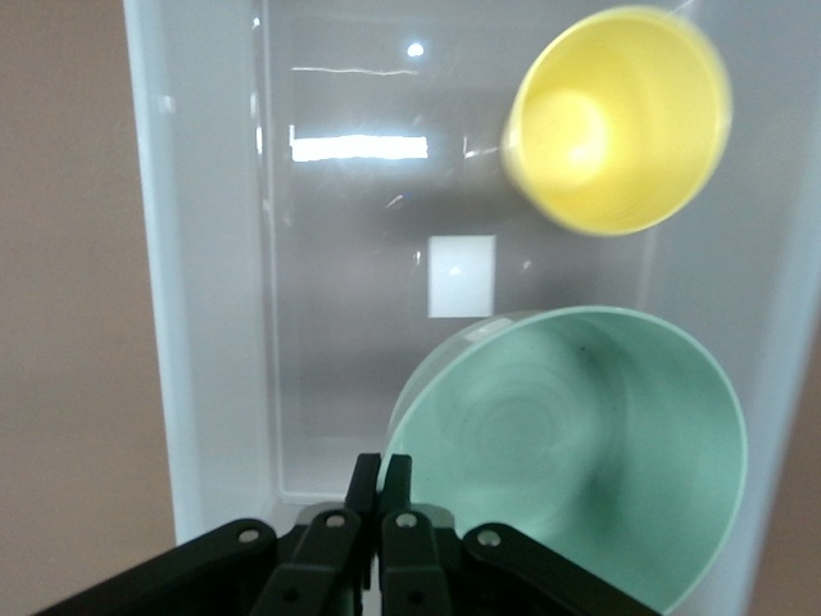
Could you tell me whether the white label would fit into a gap 5 cm wide? Format: JSON -> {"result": true}
Checking: how far is the mint-green bowl from my camera right now? (Unit: cm) Format: JSON -> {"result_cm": 19.7}
What is the Euclidean distance between the white label located at (x=461, y=275) and the yellow cup located at (x=616, y=122)? (Unit: cm) Format: JSON -> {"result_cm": 10.9}
